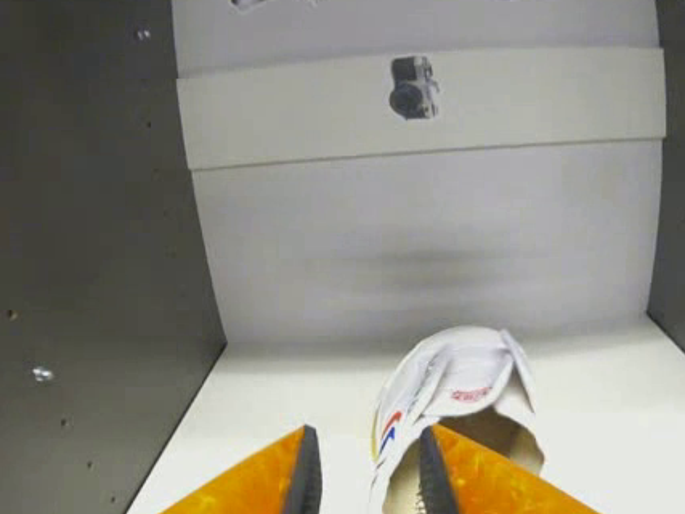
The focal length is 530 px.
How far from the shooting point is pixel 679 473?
0.21m

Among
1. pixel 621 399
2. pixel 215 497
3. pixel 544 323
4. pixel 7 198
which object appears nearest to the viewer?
pixel 215 497

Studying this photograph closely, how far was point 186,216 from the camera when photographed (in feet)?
1.16

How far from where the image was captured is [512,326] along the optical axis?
0.39m

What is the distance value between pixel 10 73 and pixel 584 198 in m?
0.36

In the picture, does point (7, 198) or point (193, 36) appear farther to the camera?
point (193, 36)

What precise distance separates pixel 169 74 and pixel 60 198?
0.513 feet

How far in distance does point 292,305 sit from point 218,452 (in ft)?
0.49

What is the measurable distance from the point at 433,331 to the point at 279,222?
0.494 ft

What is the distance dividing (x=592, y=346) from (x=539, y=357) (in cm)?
4.1

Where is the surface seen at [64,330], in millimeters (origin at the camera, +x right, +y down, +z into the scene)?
(-125, 40, 213)

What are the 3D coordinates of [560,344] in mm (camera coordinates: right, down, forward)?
(156, 75, 353)

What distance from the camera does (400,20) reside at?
324 mm

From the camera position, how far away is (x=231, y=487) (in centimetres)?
11.8

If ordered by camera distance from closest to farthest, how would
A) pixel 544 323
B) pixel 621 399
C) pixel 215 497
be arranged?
pixel 215 497, pixel 621 399, pixel 544 323

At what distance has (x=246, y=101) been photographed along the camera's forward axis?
1.140 feet

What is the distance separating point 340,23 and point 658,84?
0.781 ft

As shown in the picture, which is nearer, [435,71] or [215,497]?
[215,497]

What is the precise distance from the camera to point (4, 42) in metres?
0.17

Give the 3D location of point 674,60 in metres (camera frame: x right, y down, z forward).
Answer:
(0.235, -0.155, 0.293)

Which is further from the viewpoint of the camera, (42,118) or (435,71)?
(435,71)

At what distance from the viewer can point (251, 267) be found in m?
0.39

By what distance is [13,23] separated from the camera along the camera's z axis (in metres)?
0.17
